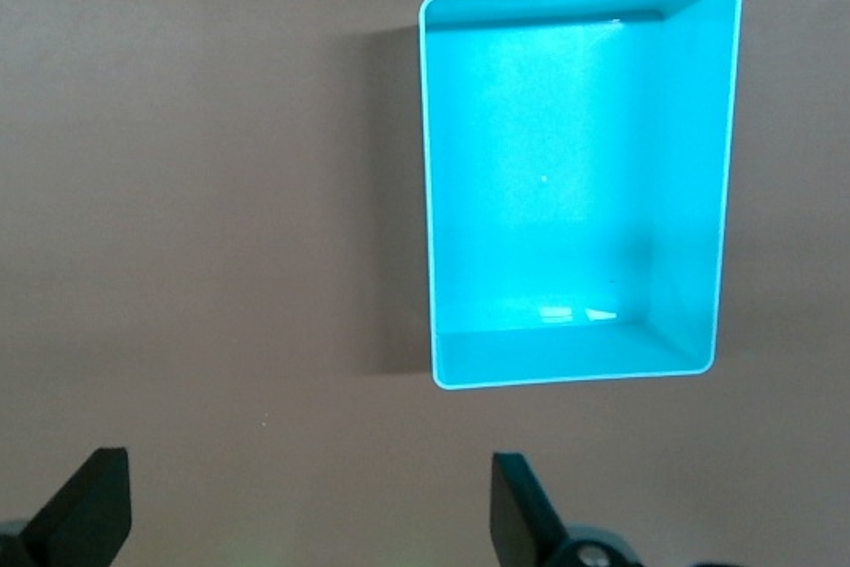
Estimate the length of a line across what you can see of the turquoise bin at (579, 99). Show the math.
Real size ≈ 25.1 cm
Edge pixels: (427, 188), (727, 177)
Size in pixels = √((727 − 427)² + (188 − 177)²) = 300 px
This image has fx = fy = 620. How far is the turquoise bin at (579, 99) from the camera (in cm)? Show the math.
Depth = focal length × real size ÷ size in pixels = 620 × 25.1 ÷ 300 = 51.9 cm
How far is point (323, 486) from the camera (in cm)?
66.4
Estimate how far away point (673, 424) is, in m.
0.649
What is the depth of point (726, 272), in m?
0.612
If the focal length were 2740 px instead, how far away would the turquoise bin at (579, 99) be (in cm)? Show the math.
Depth = focal length × real size ÷ size in pixels = 2740 × 25.1 ÷ 300 = 229.2 cm
